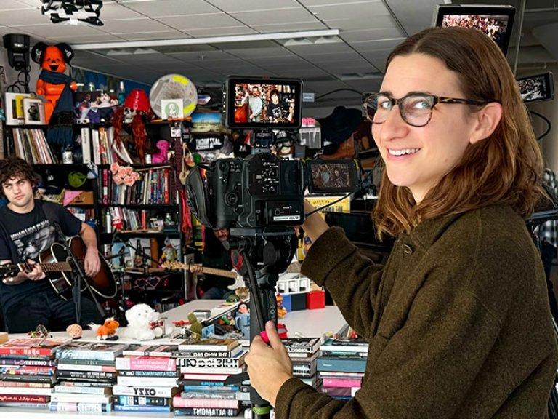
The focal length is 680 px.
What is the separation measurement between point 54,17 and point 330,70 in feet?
17.6

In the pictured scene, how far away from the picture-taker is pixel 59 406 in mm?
2270

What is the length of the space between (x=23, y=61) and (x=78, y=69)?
2035mm

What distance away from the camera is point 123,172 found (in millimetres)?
6758

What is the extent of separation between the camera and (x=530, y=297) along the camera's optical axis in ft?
3.13

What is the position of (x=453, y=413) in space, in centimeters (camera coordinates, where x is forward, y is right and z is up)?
(93, 24, -28)

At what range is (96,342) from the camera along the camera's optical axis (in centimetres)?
247

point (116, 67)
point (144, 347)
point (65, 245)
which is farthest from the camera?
point (116, 67)

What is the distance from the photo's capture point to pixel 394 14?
6.58 metres

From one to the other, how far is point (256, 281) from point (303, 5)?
5071mm

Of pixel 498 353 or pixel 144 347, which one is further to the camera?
pixel 144 347

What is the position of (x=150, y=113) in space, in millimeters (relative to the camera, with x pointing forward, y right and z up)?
(6664, -1262, 947)

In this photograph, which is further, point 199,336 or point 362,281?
point 199,336

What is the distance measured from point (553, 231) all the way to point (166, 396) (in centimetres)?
380

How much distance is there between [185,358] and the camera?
220 centimetres

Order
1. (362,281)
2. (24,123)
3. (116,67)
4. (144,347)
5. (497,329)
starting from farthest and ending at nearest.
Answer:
(116,67), (24,123), (144,347), (362,281), (497,329)

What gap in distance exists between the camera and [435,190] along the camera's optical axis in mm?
1079

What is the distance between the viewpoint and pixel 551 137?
9562 mm

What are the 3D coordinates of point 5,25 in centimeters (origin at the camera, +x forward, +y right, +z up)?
(666, -269, 181)

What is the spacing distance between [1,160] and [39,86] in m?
2.55

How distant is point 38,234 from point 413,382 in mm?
4229

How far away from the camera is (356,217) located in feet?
15.5

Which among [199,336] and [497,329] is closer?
[497,329]
